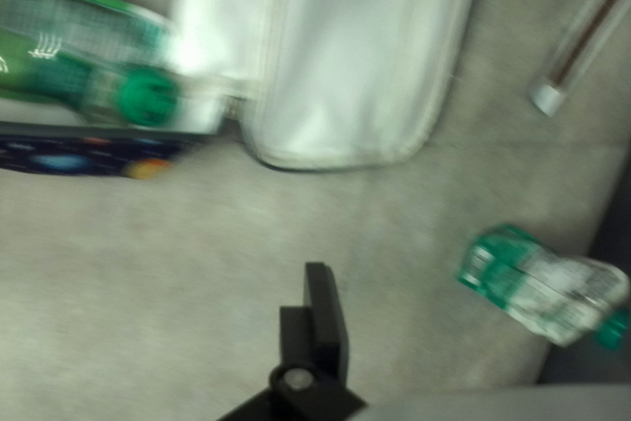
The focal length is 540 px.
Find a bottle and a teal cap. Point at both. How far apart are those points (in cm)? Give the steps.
Bottle: pixel (561, 293), depth ≈ 43.9 cm
Teal cap: pixel (604, 334), depth ≈ 39.9 cm
Offset across the image ≈ 3.1 cm
Depth offset = 43.9 - 39.9 = 4.0 cm
Straight-line distance = √(offset across the image² + depth offset²) = √(3.1² + 4.0²) = 5.1 cm
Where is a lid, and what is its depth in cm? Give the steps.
Position in the image: (148, 92)
Edges: (118, 91), (177, 102)
Size in the image = √((177 - 118)² + (102 - 91)²) = 60 px
Physical size ≈ 3.2 cm
Distance from the camera = focal length · physical size / size in the image = 540 · 3.2 / 60 = 28.8 cm
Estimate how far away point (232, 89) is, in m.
0.318
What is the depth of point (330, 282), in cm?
13.8
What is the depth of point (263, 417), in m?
0.106
